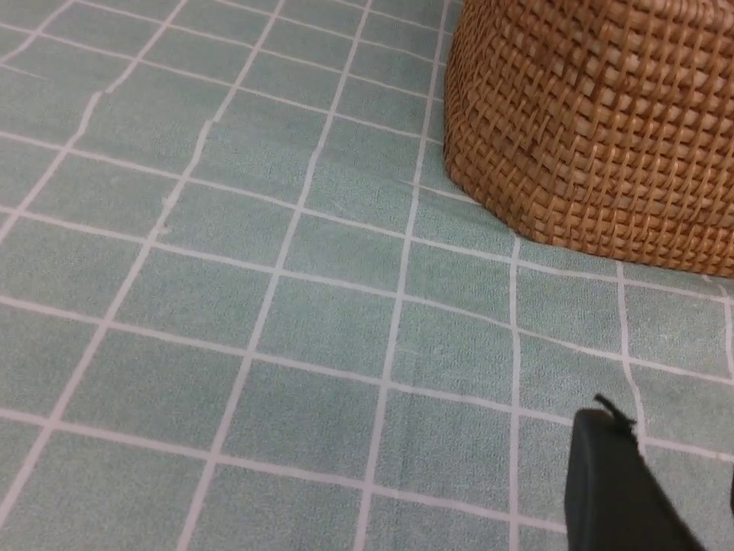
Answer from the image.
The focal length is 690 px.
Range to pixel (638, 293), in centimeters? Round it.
30 cm
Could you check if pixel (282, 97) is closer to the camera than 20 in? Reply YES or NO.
YES
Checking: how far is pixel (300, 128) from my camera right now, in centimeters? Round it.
33 cm
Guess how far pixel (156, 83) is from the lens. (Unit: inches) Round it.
13 in
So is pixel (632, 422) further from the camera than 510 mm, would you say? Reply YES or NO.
NO
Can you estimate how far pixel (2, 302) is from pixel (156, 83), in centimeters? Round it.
14 cm
